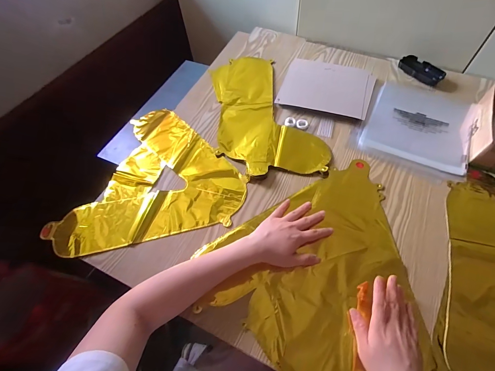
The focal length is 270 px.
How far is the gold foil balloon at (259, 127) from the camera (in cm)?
64.0
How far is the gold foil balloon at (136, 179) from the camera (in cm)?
56.4
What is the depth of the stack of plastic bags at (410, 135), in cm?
59.0
